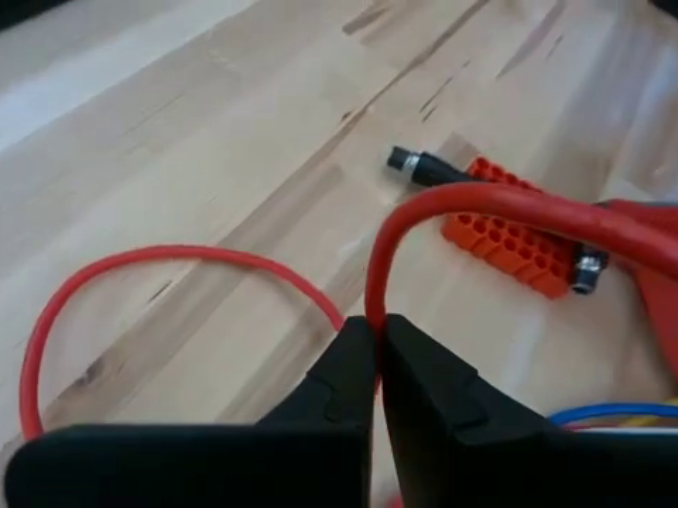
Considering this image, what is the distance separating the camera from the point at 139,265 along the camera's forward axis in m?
0.168

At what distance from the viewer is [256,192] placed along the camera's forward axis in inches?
7.77

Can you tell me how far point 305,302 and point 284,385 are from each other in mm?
34

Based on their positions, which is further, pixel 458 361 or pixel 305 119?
pixel 305 119

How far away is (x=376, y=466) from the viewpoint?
0.160m

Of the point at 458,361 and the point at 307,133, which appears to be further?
the point at 307,133

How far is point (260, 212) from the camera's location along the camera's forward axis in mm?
193

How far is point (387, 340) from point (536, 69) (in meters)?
0.277

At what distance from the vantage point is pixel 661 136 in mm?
305

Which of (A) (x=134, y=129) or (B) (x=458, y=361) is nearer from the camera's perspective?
(B) (x=458, y=361)

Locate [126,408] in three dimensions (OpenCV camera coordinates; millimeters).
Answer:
(-70, 51, 146)

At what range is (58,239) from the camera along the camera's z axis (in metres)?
0.164

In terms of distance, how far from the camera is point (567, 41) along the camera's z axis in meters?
0.326

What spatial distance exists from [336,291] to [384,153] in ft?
0.266

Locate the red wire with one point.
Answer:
(153,254)

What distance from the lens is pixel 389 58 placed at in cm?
26.3

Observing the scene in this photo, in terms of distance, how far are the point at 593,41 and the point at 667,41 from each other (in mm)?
81

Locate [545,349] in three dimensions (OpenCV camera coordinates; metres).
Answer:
(0.091, 0.042, 0.203)
